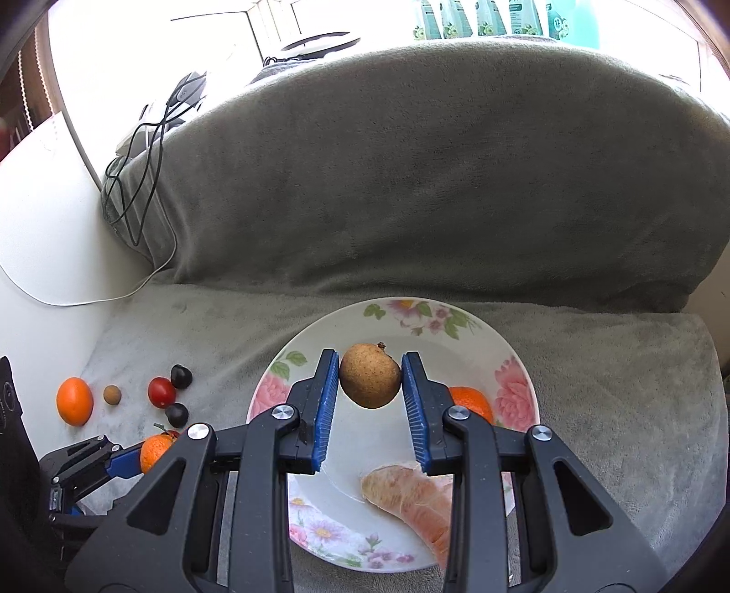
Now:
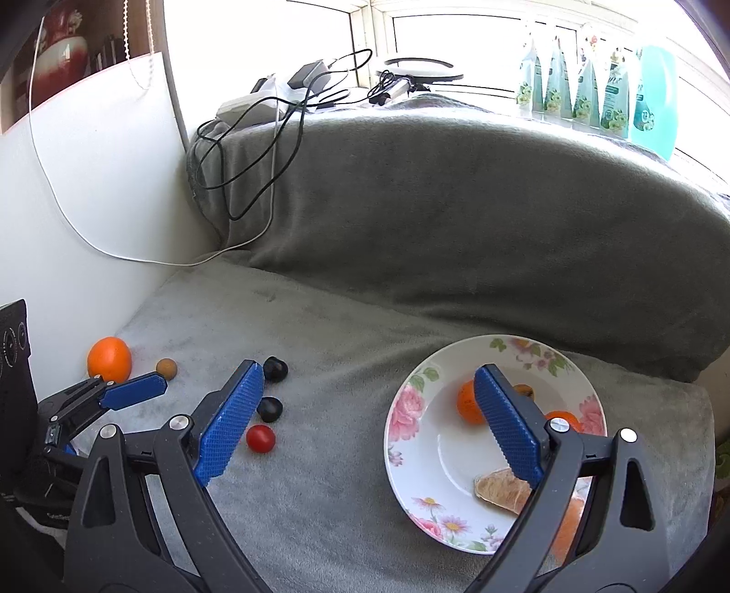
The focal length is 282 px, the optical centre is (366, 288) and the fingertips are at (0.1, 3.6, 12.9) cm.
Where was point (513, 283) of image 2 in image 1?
[389, 234]
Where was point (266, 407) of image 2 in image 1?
[173, 413]
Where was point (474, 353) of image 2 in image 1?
[346, 326]
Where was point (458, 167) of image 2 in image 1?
[278, 129]
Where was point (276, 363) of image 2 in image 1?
[180, 370]
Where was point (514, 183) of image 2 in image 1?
[337, 120]
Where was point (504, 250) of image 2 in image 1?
[361, 199]
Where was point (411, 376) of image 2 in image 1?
[272, 364]
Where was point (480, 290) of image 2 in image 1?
[359, 252]
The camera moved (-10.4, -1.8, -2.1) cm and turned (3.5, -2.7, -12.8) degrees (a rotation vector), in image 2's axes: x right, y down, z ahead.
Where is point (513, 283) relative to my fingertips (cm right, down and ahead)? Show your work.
Same point in image 1: (389, 234)
Lens distortion: too large to triangulate
Depth by eye: about 24.6 cm
Right of the camera: about 14.1 cm
Down from the camera: about -0.5 cm
Offset = (right, down, depth) - fingertips = (14.1, -0.5, 24.6) - (0.1, 3.6, 12.9) = (14.0, -4.1, 11.7) cm
Between the fingers? no
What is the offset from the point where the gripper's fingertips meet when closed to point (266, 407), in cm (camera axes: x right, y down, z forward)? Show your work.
Same point in image 1: (173, 413)
Lens distortion: too large to triangulate
Depth by eye: about 21.5 cm
Right of the camera: about -8.6 cm
Down from the camera: about 10.3 cm
Offset = (right, down, depth) - fingertips = (-8.6, 10.3, 21.5) - (0.1, 3.6, 12.9) = (-8.7, 6.7, 8.6) cm
Between the fingers? no
